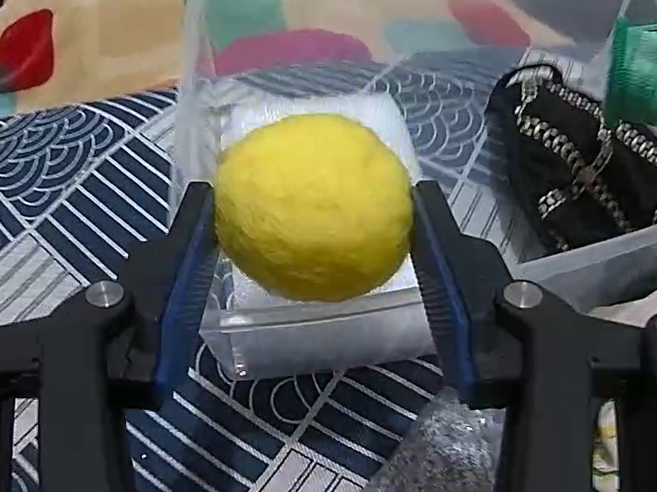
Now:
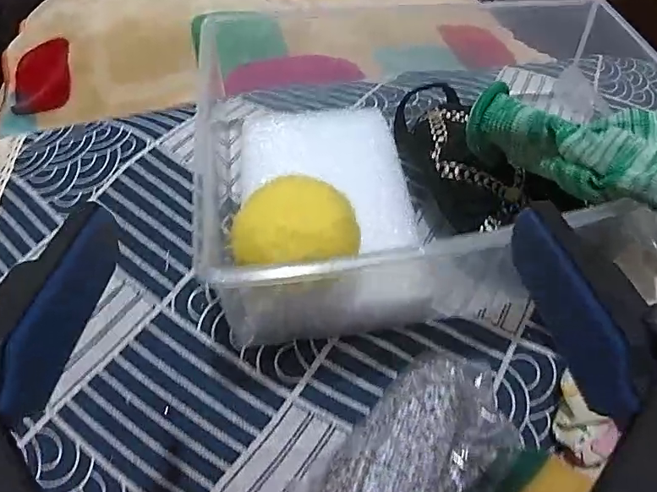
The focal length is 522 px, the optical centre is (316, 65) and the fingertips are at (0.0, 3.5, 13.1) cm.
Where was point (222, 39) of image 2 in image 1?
[213, 12]
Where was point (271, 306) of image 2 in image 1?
[262, 339]
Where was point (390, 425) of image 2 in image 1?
[409, 490]
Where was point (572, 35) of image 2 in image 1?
[603, 16]
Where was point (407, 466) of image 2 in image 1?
out of view
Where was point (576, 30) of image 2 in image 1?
[608, 10]
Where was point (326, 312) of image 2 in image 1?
[329, 345]
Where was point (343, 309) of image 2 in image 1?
[348, 342]
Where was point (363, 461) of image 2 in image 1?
out of view
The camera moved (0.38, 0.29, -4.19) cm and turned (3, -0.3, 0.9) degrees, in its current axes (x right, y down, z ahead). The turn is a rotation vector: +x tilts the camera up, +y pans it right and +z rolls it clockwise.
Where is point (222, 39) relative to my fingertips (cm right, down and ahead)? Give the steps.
Match in image 1: (213, 12)
Lens distortion: small
Without the rotation = (213, 12) rotated by (-3, 0.3, -0.9) degrees = (216, 41)
Disparity in x = 216 − 222 = -6 px, too small to triangulate
Depth by eye ≈ 28.1 cm
Right of the camera = (x − centre x) × depth ÷ focal length = (222 − 316) × 28.1 ÷ 522 = -5.1 cm
Down from the camera = (y − centre y) × depth ÷ focal length = (39 − 65) × 28.1 ÷ 522 = -1.4 cm
From the fingertips = (right, down, depth) − fingertips = (-5.1, -1.4, 28.1) − (0.0, 3.5, 13.1) = (-5.1, -4.9, 15.0) cm
If I closed now, would that point be between the fingertips? no
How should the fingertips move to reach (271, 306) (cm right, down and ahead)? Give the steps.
Match in image 1: (262, 339)
Lens distortion: too large to triangulate
Depth by eye ≈ 17.6 cm
Right of the camera ≈ -1.7 cm
Down from the camera ≈ 8.8 cm
From the fingertips = (right, down, depth) − fingertips = (-1.7, 8.8, 17.6) − (0.0, 3.5, 13.1) = (-1.7, 5.3, 4.5) cm
If I closed now, would that point be between the fingertips? no
